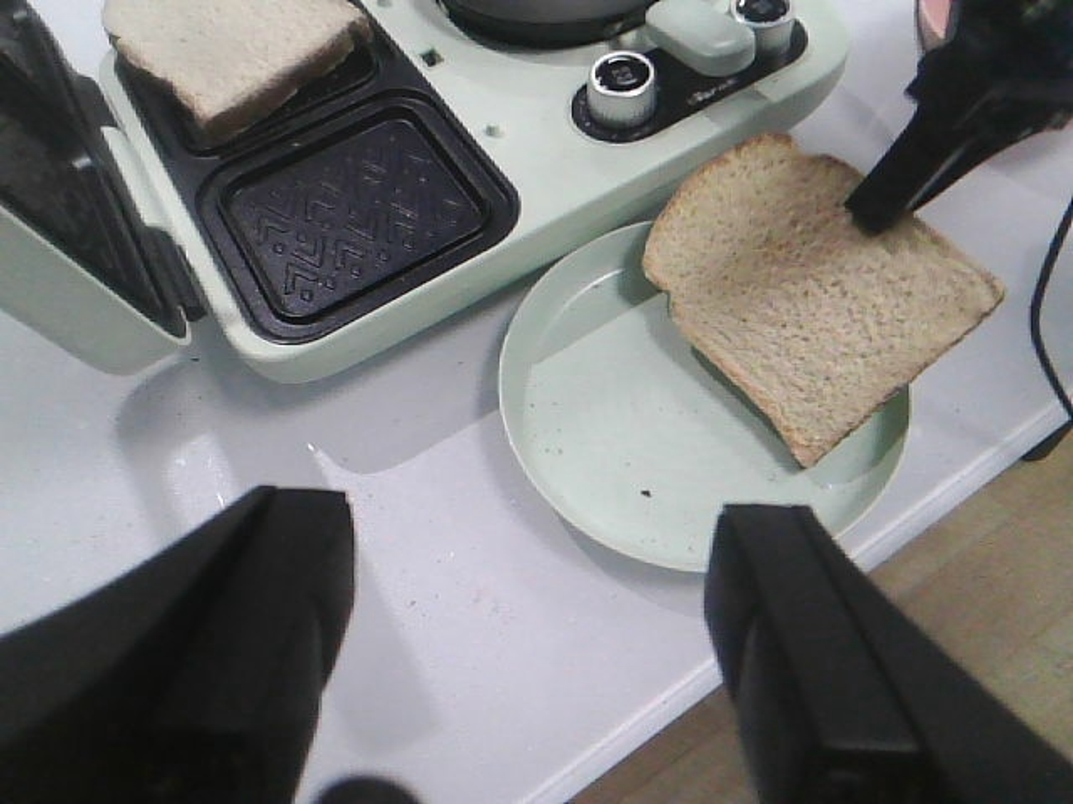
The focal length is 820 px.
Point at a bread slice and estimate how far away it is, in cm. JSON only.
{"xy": [817, 314], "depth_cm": 36.0}
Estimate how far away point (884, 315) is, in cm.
34.8
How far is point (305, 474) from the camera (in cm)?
38.9
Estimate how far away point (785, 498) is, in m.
0.361
